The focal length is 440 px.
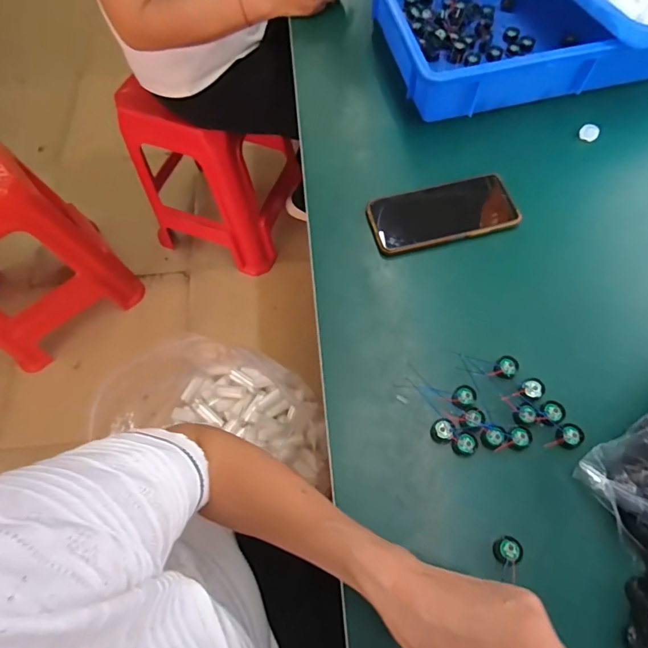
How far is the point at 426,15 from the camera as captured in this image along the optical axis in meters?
0.632

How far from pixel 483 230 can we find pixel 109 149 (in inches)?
68.69

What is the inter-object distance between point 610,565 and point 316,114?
0.582 meters

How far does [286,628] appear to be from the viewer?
0.445 meters

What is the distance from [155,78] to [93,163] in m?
1.078

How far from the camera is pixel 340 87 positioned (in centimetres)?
61.6

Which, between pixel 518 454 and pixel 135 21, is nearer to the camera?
pixel 518 454

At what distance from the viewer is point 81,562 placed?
7.62 inches

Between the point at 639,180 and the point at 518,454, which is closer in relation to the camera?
the point at 518,454

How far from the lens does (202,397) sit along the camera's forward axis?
2.599 ft

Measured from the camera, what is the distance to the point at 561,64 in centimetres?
52.9

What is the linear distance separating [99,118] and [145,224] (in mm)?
424

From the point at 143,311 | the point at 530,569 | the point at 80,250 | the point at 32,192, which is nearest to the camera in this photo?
the point at 530,569

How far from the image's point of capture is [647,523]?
35.6 cm

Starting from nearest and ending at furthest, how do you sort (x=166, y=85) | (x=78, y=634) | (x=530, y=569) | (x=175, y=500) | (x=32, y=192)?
(x=78, y=634)
(x=175, y=500)
(x=530, y=569)
(x=166, y=85)
(x=32, y=192)

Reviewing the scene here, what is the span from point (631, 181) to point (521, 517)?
1.409ft

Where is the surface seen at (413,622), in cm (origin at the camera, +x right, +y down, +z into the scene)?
(5.2, 17.3, 25.6)

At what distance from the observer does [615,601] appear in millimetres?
351

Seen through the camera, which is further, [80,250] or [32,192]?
[80,250]

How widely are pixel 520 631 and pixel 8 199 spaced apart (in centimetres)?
114.0

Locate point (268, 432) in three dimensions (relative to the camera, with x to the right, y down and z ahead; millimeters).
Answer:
(-93, 181, 737)

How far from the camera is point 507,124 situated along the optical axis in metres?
0.580

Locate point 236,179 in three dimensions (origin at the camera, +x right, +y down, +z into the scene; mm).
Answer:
(-214, -353, 1072)
